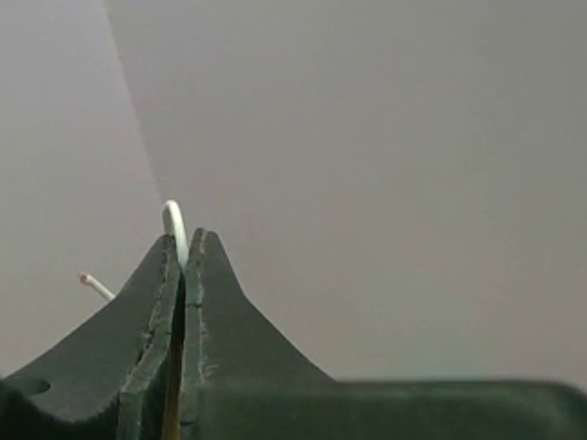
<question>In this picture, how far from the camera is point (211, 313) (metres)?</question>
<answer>0.100 m</answer>
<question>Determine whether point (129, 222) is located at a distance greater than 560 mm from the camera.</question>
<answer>Yes</answer>
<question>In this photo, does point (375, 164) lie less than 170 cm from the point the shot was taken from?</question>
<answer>Yes</answer>
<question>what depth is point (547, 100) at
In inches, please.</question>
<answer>24.2 in</answer>
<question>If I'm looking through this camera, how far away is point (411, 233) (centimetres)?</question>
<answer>75.5 cm</answer>
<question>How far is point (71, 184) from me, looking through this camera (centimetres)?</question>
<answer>82.9 cm</answer>
